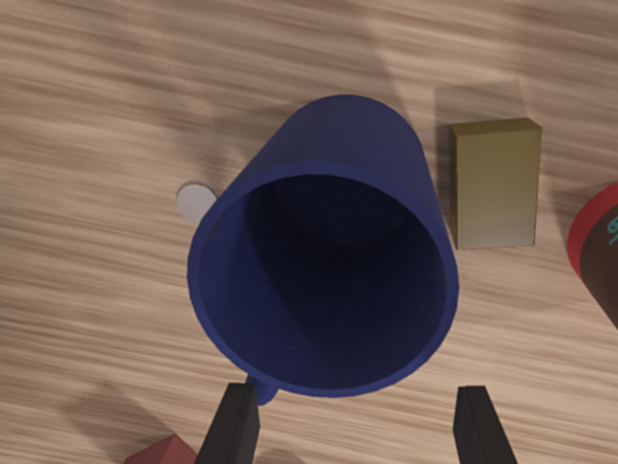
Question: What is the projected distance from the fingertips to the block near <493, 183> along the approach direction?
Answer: 6.5 cm

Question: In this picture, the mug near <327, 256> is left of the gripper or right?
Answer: left

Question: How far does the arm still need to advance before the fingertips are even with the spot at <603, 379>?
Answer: 7.8 cm

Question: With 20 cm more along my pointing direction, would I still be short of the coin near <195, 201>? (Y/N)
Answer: N

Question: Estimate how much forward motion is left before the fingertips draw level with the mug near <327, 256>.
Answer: 7.0 cm

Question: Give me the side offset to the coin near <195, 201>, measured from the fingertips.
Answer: 7.1 cm to the left

